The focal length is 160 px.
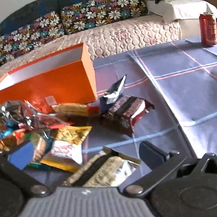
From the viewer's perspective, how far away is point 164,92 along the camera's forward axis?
0.330 meters

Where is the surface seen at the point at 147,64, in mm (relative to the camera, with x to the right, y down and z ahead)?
(117, -127, 454)

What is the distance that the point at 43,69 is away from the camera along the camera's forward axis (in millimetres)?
475

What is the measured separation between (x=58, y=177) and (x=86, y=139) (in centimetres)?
8.6

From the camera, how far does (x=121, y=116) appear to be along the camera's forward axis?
0.269 metres

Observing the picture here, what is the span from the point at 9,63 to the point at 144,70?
1.223 m

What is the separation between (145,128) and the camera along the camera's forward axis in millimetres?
268

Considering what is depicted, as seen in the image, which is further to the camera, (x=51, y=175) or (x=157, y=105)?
(x=157, y=105)

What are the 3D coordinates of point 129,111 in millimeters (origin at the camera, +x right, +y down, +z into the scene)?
(35, 5, 271)

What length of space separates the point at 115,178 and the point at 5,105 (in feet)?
0.825

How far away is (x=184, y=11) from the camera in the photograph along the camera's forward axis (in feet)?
2.690

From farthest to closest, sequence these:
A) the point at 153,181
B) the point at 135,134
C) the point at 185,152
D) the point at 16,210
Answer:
1. the point at 135,134
2. the point at 185,152
3. the point at 153,181
4. the point at 16,210

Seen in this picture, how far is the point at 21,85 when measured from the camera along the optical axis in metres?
0.325

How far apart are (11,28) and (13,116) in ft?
5.044

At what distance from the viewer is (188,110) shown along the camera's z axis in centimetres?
27.2

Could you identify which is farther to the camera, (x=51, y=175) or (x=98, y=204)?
(x=51, y=175)

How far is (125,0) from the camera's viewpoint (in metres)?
1.188
